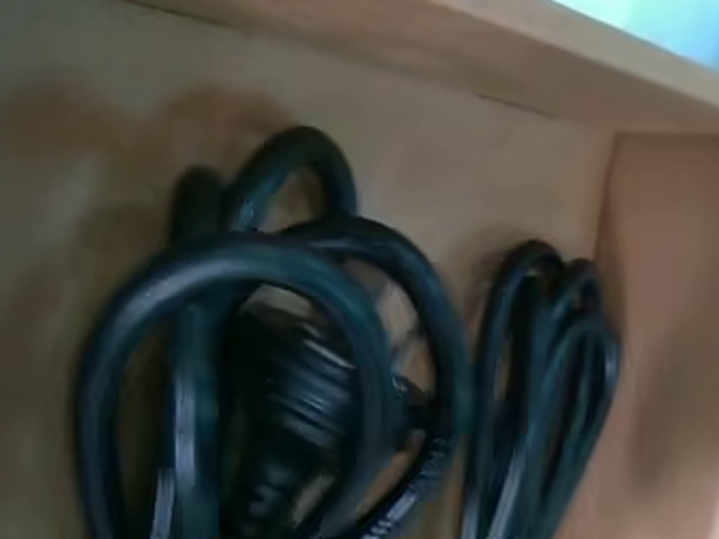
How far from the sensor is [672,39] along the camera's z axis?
0.783ft

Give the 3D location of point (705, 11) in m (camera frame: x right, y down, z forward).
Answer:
(0.105, -0.078, 0.247)

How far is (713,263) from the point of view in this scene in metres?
0.201

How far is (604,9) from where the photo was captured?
21.7cm

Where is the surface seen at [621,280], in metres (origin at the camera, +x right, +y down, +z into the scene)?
(0.072, 0.003, 0.224)

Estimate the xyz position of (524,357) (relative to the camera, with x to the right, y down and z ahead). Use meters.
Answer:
(0.040, 0.021, 0.200)

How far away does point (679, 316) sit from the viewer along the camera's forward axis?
209mm

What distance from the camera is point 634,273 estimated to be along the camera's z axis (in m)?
0.221

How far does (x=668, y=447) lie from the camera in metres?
0.208

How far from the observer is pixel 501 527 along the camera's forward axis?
7.72 inches

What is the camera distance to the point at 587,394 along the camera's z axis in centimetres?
21.1

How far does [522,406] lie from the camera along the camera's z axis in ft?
0.658
